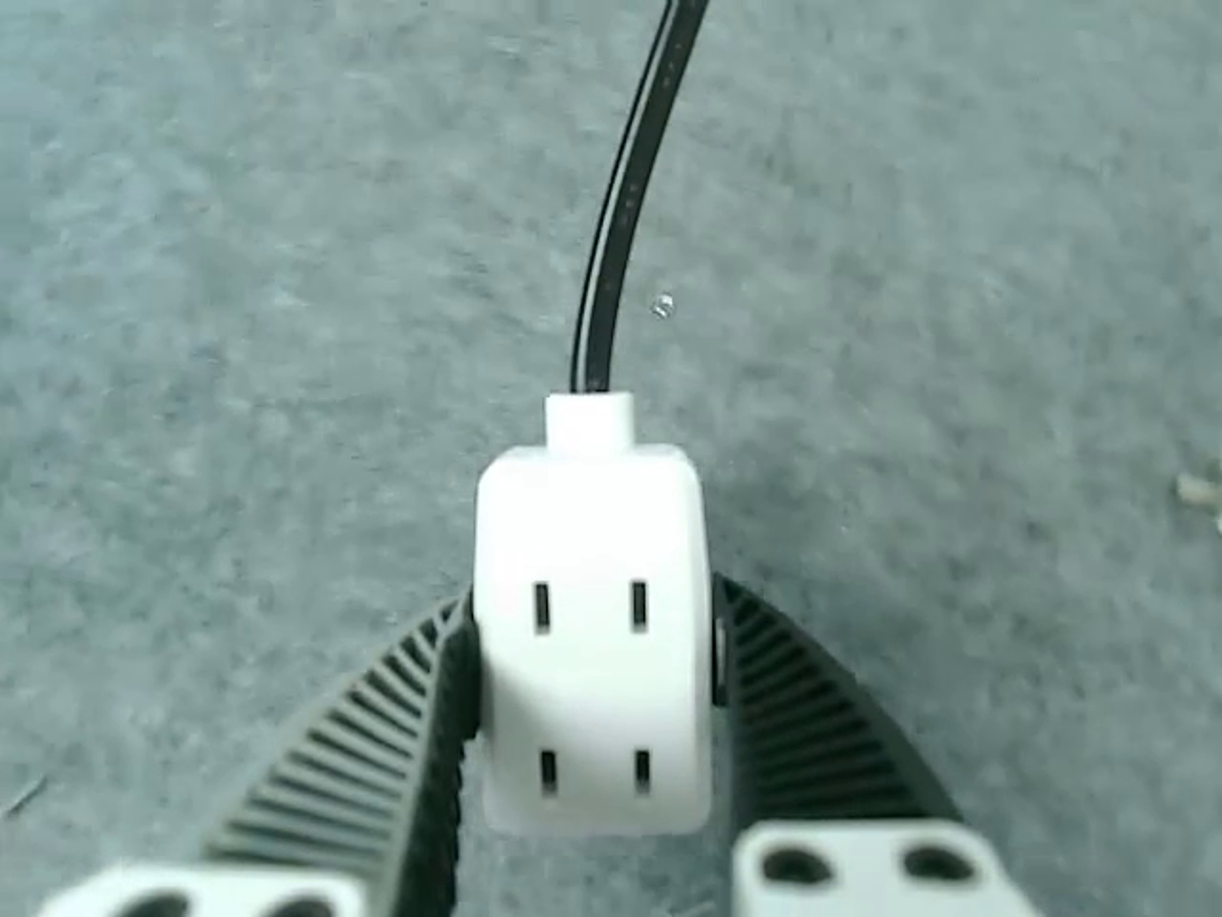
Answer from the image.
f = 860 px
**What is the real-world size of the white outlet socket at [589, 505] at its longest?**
5.6 cm.

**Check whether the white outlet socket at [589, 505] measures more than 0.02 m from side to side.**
yes

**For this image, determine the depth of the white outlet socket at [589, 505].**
10.9 cm.

